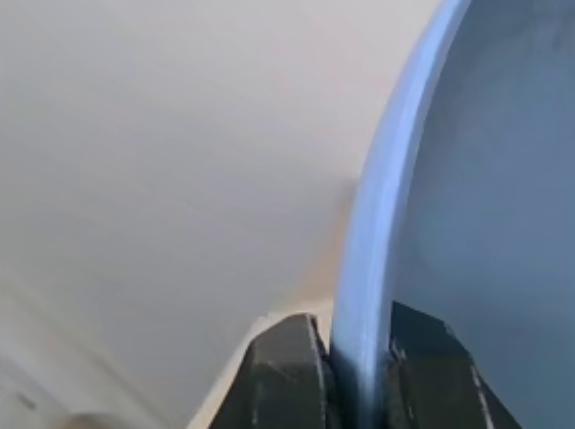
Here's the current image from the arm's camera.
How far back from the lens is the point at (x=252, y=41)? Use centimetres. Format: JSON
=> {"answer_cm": 82.8}
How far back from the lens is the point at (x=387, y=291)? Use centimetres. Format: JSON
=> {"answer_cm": 8.1}
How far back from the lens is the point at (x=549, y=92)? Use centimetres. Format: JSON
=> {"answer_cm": 14.1}
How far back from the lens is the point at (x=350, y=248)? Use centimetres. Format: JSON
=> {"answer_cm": 9.0}
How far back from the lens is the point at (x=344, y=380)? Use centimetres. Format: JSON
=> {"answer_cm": 8.0}
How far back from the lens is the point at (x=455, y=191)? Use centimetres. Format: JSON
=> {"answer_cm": 12.3}
